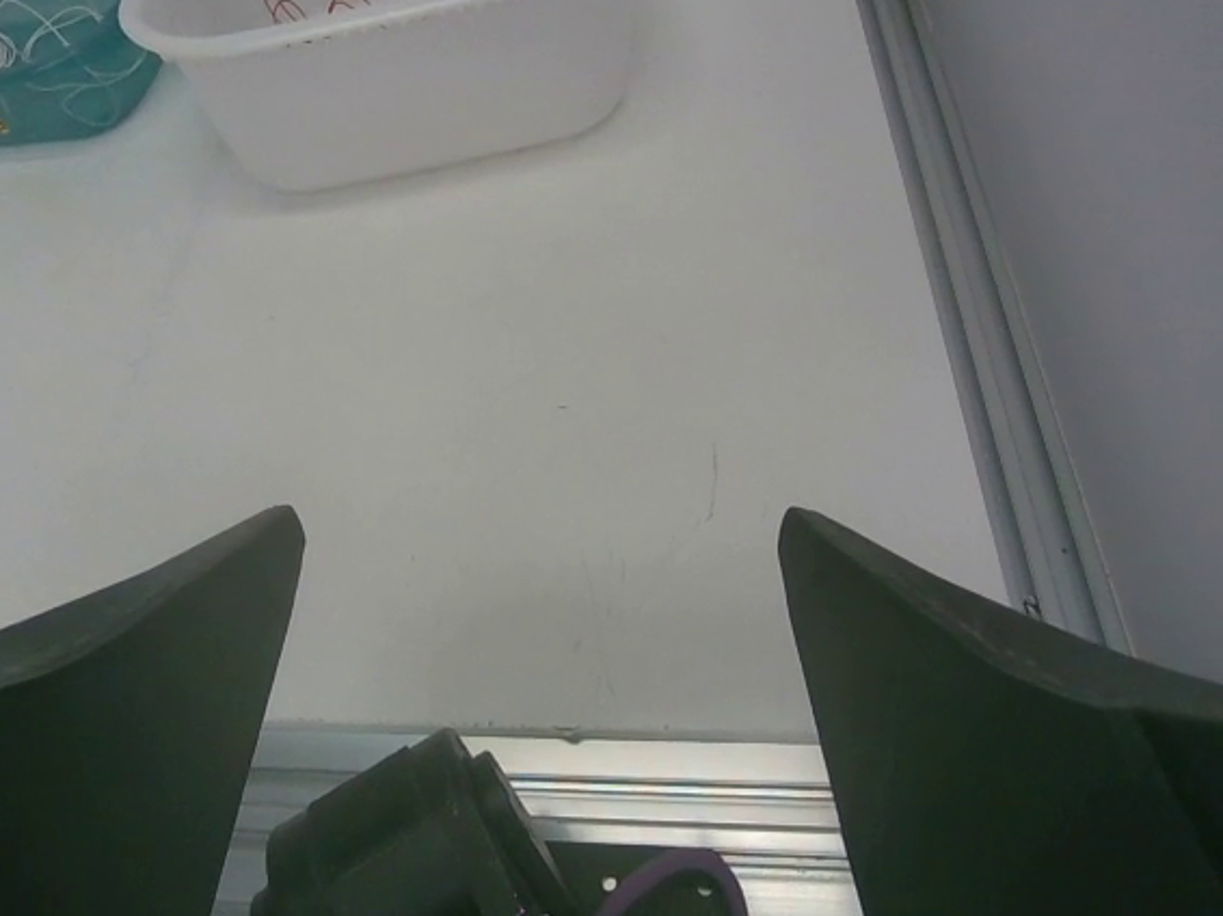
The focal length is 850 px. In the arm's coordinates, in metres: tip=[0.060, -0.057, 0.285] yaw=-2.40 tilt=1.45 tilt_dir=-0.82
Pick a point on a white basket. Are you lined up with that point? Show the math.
White basket: at (359, 35)
Where the gripper would land if lowered straight down: (616, 787)
Error right in the image ≈ -0.123 m
Error up in the image ≈ 0.394 m
Image right, in the arm's axes = (cos(yaw), sin(yaw)) = (cos(-2.40), sin(-2.40)) = (-0.737, -0.675)
Image up, in the arm's axes = (-sin(yaw), cos(yaw)) = (0.675, -0.737)
Move = error right * image right + error up * image up = -0.123 * (-0.737, -0.675) + 0.394 * (0.675, -0.737) = (0.357, -0.207) m
Goal = tip + move = (0.060, -0.057) + (0.357, -0.207) = (0.417, -0.264) m
Length of the move = sqrt(0.357^2 + (-0.207)^2) = 0.413 m
Lined up (within 0.02 m)? 0.413 >= 0.02, so no
